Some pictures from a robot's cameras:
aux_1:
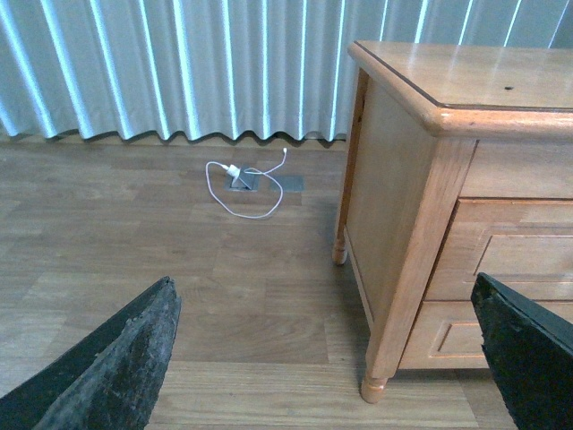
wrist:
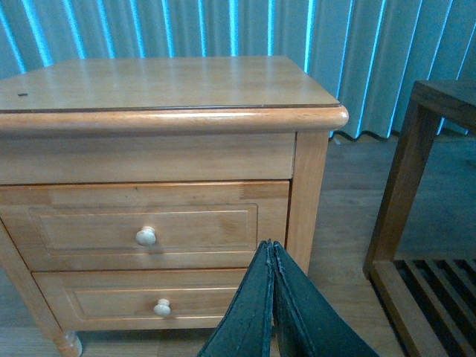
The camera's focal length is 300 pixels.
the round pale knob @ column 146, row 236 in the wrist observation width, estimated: 0.025 metres
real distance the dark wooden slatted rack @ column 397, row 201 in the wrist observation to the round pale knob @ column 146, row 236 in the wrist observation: 0.512 metres
